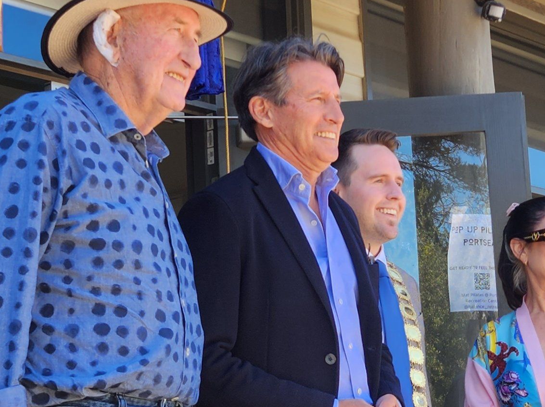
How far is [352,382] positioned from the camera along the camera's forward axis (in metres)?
2.30

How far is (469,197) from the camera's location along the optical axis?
4245 millimetres

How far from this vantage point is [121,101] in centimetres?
197

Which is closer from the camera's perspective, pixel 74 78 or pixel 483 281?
pixel 74 78

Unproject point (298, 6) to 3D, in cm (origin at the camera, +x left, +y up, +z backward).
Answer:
(-11, 85, -464)

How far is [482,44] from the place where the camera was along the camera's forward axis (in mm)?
4400

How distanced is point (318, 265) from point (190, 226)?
0.94 ft

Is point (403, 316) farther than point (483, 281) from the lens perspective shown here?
No

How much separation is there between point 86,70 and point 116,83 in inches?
3.9

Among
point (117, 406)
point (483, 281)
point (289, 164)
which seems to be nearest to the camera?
point (117, 406)

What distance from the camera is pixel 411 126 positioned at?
417 cm

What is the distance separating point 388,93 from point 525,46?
1.24 m

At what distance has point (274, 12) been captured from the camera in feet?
15.3

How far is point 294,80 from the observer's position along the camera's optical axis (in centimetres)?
258

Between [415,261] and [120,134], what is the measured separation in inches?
98.7

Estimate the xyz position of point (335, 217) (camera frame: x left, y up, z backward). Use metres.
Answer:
(-0.15, -0.03, -2.54)

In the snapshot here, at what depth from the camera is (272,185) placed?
2.41 metres

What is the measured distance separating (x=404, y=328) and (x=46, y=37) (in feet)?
4.39

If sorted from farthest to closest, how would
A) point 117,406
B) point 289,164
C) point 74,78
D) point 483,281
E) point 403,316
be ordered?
point 483,281
point 403,316
point 289,164
point 74,78
point 117,406

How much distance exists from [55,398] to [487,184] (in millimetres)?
2859

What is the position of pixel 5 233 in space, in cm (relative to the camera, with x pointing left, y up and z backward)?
(40, -4, -161)

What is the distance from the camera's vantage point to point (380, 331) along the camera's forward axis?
241 cm

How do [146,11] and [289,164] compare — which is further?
[289,164]
